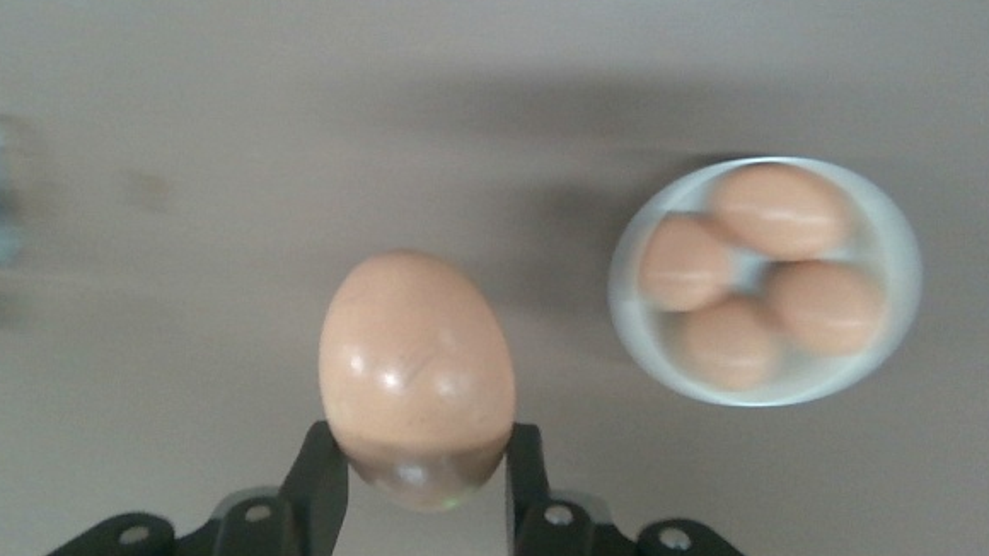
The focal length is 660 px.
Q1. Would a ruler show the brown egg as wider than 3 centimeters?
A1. Yes.

